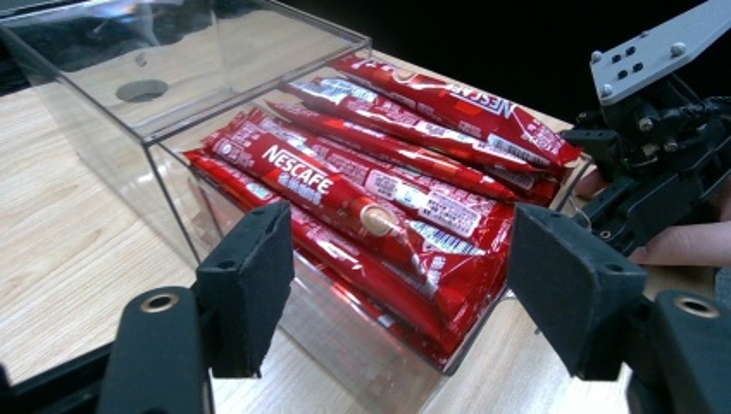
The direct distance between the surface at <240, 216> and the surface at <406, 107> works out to 4 in.
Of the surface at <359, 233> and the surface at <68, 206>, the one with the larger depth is the surface at <68, 206>.
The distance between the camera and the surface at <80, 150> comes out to 11 in.
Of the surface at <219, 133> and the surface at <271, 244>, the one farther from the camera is the surface at <219, 133>.
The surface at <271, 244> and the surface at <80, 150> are 11 in apart.
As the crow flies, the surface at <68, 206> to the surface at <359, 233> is 10 in.
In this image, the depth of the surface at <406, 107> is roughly 8 in.
